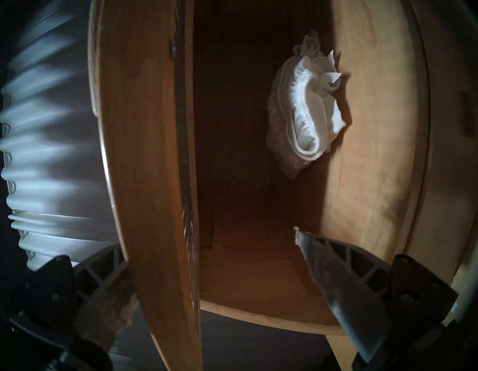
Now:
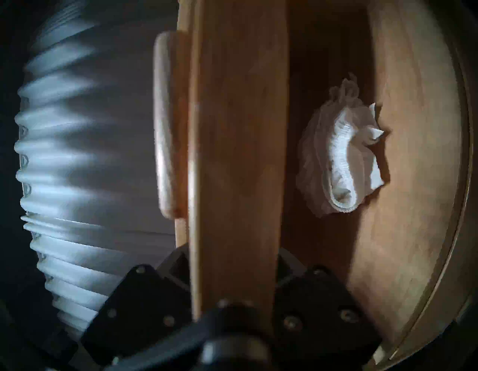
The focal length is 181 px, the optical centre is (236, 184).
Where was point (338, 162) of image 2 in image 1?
[299, 108]
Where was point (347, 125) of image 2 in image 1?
[305, 71]
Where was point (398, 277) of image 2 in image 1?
[369, 216]
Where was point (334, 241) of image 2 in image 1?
[307, 198]
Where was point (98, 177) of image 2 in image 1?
[80, 168]
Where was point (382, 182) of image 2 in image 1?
[343, 124]
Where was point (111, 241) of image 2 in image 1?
[97, 232]
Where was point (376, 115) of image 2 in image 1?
[336, 63]
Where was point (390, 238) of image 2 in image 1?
[357, 179]
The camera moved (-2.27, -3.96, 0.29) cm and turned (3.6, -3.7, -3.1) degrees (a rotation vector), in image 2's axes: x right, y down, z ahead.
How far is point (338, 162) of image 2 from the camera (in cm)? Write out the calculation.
Match in image 1: (299, 108)
Lens distortion: small
Without the rotation = (299, 108) rotated by (-3.6, 3.7, 3.1) degrees = (315, 123)
Disparity in y = 123 - 162 = -39 px
Pixels from centre = 123 - 184 = -61 px
Depth = (focal length * move down - pixels from centre * move ahead) / disparity = (181 * (-3.96) - (-61) * 0.29) / (-39) = (-716.76 - (-17.69)) / (-39) = -699.07 / (-39) = 17.9 cm
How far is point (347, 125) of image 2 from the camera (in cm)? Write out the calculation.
Match in image 1: (305, 71)
Lens distortion: too large to triangulate
Depth by eye: about 16.4 cm
